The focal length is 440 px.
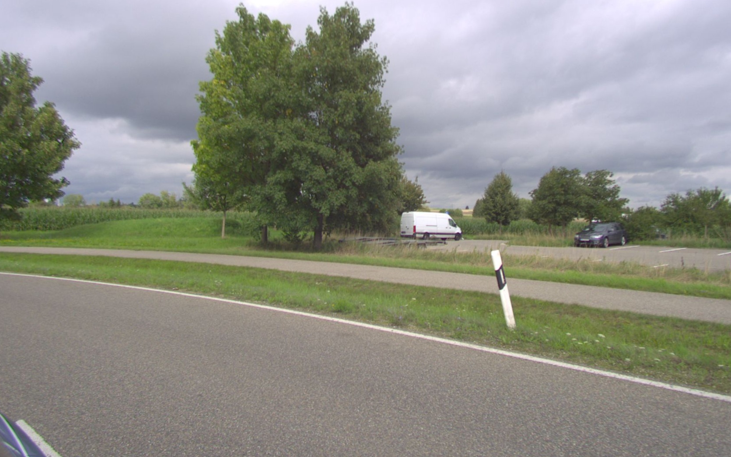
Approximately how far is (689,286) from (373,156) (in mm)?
13020

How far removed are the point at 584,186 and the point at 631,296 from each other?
93.0 feet

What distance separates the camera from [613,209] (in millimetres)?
30103

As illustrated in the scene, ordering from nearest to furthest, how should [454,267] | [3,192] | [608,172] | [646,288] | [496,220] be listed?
[646,288] < [454,267] < [3,192] < [608,172] < [496,220]

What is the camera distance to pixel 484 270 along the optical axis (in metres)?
12.2

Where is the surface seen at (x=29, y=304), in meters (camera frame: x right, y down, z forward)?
(-6.19, 1.35, 8.01)

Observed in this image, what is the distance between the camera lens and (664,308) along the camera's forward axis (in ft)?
24.5

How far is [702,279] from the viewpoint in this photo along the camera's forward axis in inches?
444

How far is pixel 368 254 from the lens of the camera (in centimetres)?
1819

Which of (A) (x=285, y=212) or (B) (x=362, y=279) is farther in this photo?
(A) (x=285, y=212)

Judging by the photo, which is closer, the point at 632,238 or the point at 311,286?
the point at 311,286

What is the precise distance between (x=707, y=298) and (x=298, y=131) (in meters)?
13.5

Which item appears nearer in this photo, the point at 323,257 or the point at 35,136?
the point at 323,257

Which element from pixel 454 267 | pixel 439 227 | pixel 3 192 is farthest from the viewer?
pixel 439 227

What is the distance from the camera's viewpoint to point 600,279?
1037 centimetres

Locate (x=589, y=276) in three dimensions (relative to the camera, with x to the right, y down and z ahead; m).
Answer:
(5.56, 1.16, 10.92)

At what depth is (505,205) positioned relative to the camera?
153 feet

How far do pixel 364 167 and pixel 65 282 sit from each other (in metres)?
11.9

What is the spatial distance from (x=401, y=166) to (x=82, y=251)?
1558 cm

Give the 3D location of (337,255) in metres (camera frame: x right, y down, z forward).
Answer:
(-1.19, 1.10, 18.25)

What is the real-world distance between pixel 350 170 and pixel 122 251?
11.3 meters

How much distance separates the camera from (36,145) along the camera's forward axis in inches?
1030

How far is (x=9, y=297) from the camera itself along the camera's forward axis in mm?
8666
